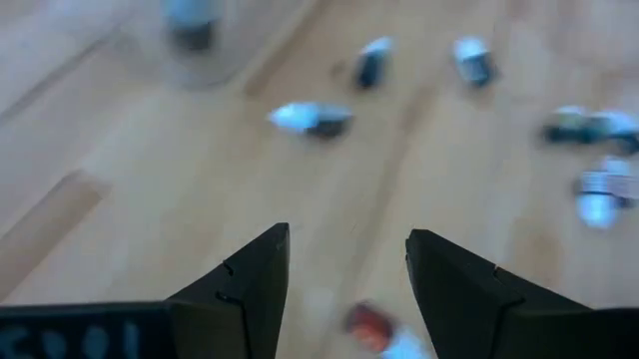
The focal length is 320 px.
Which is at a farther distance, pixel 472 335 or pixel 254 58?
pixel 254 58

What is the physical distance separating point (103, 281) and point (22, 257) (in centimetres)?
3.8

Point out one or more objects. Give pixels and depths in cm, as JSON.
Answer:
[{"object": "red-capped bottle", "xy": [374, 327], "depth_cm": 16.8}]

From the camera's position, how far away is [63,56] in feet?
0.652

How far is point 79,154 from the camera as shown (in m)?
0.179

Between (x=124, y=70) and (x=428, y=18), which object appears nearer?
(x=124, y=70)

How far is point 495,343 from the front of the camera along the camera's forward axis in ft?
0.206

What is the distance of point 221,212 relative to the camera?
187 millimetres

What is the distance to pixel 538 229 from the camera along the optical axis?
24.3 cm

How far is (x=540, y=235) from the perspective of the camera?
0.241 metres

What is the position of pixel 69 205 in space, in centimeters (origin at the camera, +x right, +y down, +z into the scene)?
(-13.3, 1.2, 16.8)

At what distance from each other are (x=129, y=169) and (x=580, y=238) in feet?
1.062

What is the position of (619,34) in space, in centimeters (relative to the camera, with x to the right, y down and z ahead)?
(36.6, -18.3, 39.5)

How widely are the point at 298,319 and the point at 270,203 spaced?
0.223 ft

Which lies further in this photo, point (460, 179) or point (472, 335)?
point (460, 179)

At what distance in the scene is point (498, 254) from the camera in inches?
8.86

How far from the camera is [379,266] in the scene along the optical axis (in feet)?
0.654

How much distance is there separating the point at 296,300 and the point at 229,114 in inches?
4.93
